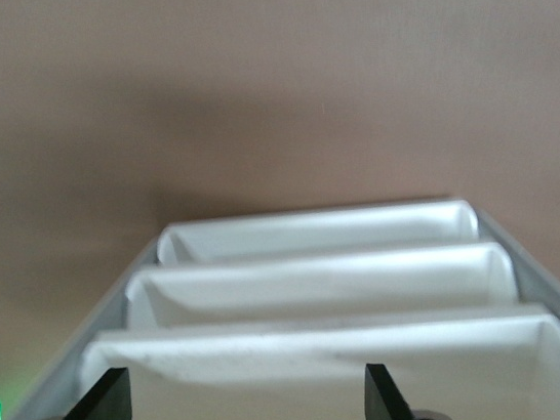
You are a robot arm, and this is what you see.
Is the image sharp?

No, it's rather blurry.

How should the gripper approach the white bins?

Move in slowly and grasp a bin by its rim without bumping the grey frame.

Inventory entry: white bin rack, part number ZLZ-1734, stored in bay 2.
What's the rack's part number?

ZLZ-1734

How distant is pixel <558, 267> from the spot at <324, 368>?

26.1 centimetres

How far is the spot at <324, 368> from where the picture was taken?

21.7 centimetres

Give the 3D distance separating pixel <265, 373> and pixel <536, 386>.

14.4 centimetres

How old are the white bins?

Can't tell from the photo.

